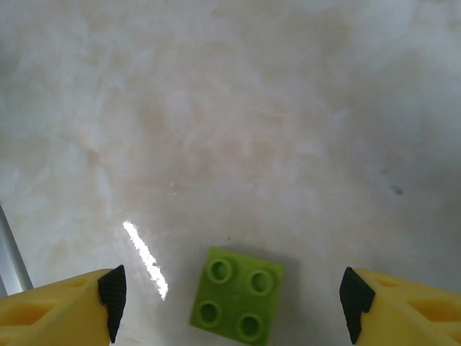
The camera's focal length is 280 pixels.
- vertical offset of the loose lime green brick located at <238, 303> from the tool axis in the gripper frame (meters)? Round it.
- The gripper should go 0.02 m down.
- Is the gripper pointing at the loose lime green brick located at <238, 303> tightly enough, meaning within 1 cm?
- No
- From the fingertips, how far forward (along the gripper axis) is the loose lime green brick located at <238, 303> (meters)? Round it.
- Around 0.01 m forward.
